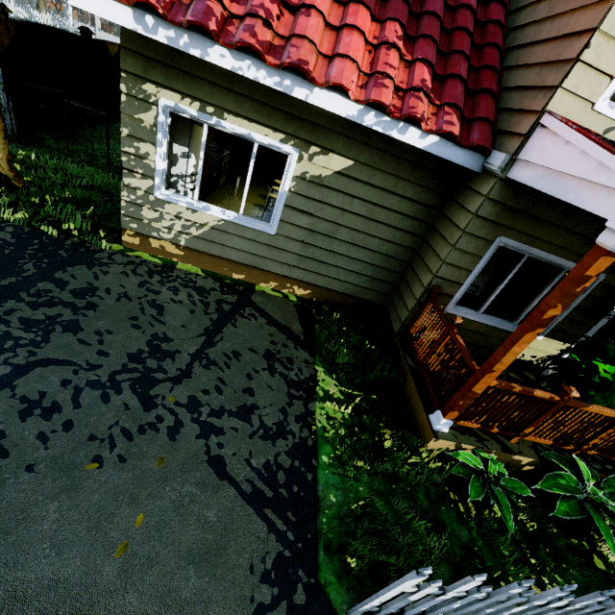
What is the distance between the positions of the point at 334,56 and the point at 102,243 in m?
4.62

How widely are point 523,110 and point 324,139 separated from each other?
2.53 m

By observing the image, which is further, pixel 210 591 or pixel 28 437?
pixel 28 437

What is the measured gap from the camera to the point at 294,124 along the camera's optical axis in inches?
172

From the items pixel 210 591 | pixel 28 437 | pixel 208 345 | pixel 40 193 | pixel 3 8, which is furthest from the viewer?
pixel 3 8

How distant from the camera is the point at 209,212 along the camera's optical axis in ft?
16.7

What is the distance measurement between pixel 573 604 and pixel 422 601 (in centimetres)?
117

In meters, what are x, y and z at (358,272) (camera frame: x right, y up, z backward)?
(0.96, 0.65, -5.73)

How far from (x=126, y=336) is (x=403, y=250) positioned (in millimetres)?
4533

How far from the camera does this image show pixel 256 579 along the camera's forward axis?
2.55 meters

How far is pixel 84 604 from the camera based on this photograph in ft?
7.05

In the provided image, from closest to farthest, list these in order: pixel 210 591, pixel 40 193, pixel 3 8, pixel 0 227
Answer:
pixel 210 591 → pixel 0 227 → pixel 40 193 → pixel 3 8

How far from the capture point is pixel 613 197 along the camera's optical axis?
259 centimetres

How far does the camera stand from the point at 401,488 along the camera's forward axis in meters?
3.59

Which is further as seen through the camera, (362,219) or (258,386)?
(362,219)

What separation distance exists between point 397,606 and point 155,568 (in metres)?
1.91

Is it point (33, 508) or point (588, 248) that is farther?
point (588, 248)

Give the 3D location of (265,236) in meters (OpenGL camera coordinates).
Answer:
(-0.72, 1.22, -5.33)

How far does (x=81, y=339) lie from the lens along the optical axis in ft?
12.1

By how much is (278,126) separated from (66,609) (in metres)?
5.32

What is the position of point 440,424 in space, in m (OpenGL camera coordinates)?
(1.67, -1.47, -3.87)

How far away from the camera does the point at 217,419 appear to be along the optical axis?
3.48 m

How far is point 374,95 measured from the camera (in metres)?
3.74
